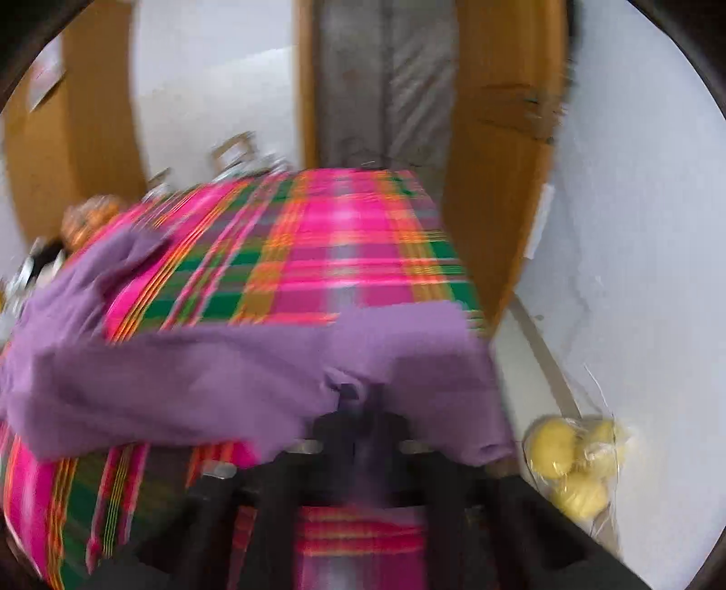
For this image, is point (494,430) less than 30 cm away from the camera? yes
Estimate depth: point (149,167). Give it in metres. Maybe 1.098 m.
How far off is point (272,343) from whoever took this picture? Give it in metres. Roughly 0.168 m from the viewpoint.
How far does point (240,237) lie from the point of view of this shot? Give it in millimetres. The depth is 314 mm.
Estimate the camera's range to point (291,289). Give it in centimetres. Looks like 23.5 cm.
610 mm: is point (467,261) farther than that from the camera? yes
